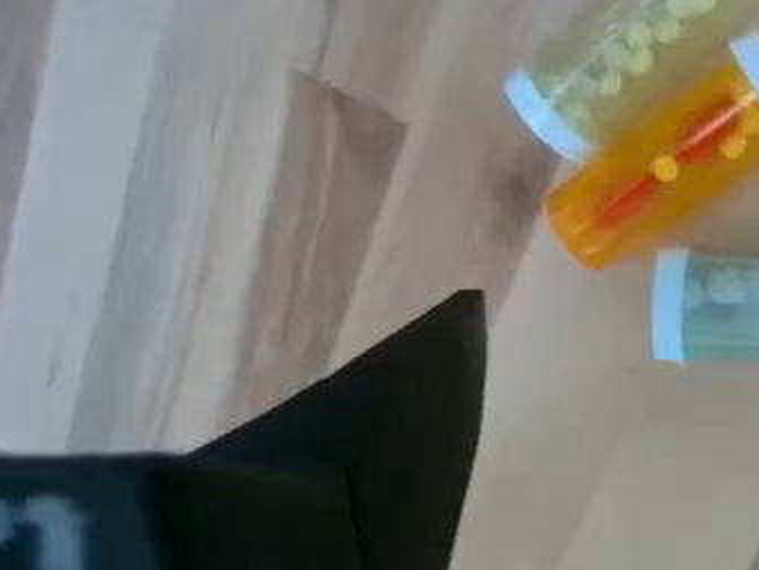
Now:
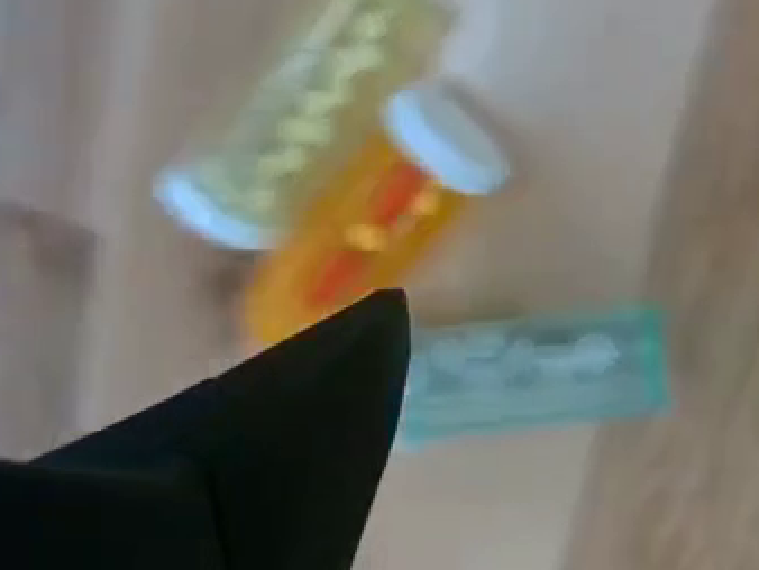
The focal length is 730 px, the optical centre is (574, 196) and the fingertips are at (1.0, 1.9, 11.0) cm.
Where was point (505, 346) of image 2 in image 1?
out of view
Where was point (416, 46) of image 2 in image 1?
out of view
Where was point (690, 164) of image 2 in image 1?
out of view
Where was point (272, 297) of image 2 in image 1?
[567, 211]
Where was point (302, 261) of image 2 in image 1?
[599, 181]
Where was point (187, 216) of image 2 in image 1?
[522, 119]
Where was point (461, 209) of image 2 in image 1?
out of view
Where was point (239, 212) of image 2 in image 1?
[561, 123]
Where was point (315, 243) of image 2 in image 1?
[614, 166]
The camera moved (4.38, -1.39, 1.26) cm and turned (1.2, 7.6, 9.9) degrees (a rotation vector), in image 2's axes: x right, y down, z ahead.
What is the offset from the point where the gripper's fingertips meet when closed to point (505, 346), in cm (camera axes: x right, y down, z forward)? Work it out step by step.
In image 1: out of view, so can't triangulate
Depth by eye ≈ 16.0 cm
Right of the camera = (x - centre x) * depth / focal length = (505 - 574) * 16.0 / 730 = -1.5 cm
Down from the camera = (y - centre y) * depth / focal length = (346 - 196) * 16.0 / 730 = 3.3 cm
Offset = (right, down, depth) - fingertips = (-1.5, 3.3, 16.0) - (1.0, 1.9, 11.0) = (-2.5, 1.4, 5.0) cm
Between the fingers? no
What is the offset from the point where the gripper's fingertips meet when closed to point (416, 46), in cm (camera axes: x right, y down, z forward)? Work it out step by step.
In image 1: out of view, so can't triangulate
Depth by eye ≈ 15.8 cm
Right of the camera = (x - centre x) * depth / focal length = (416 - 574) * 15.8 / 730 = -3.4 cm
Down from the camera = (y - centre y) * depth / focal length = (46 - 196) * 15.8 / 730 = -3.2 cm
Offset = (right, down, depth) - fingertips = (-3.4, -3.2, 15.8) - (1.0, 1.9, 11.0) = (-4.4, -5.1, 4.8) cm
Between the fingers? no
